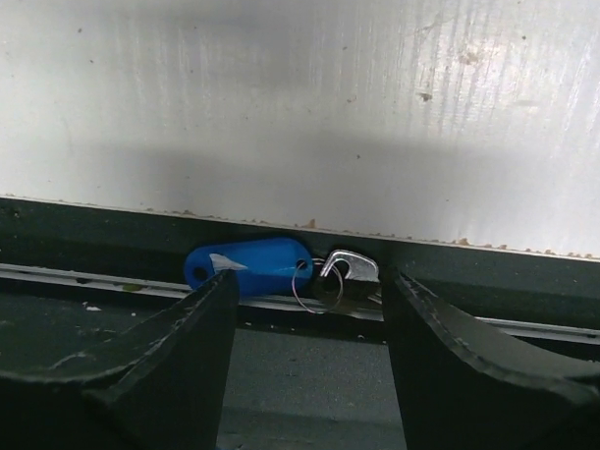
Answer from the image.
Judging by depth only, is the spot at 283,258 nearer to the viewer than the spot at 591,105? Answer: no
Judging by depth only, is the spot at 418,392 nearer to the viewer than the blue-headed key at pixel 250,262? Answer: yes
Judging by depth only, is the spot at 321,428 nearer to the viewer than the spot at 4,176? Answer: no
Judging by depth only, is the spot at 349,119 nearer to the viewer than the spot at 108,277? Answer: yes
